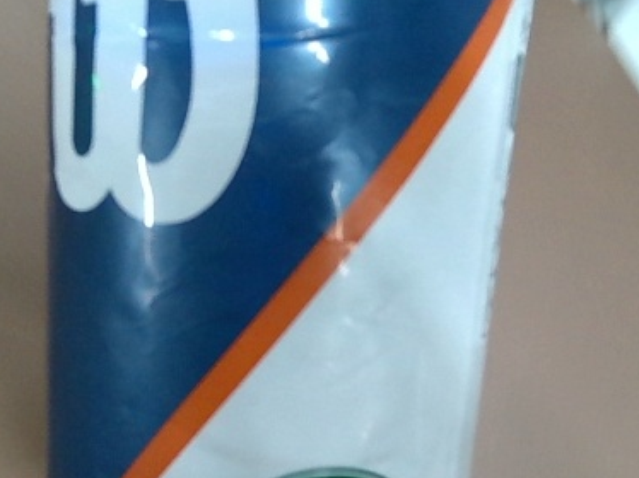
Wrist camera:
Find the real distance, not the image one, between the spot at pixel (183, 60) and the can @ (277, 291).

Looks like 3.0 centimetres.

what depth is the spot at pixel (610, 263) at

Its depth is about 33.6 centimetres.

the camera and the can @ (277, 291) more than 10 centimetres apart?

no

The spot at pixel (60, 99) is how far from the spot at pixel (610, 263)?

Approximately 30.9 centimetres.

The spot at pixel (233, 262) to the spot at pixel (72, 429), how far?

Around 3.6 centimetres, point to point.

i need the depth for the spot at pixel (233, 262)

Its depth is about 8.3 centimetres.

